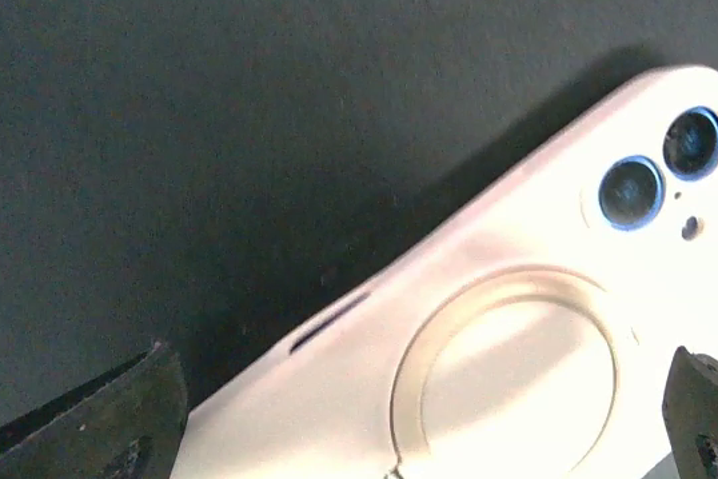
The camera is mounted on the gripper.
### What three-part shift, in the hand's frame, reaches the soft matte beige case at (490, 383)? Report lengths in mm. No need to be exact.
13 mm right, 8 mm down and 8 mm forward.

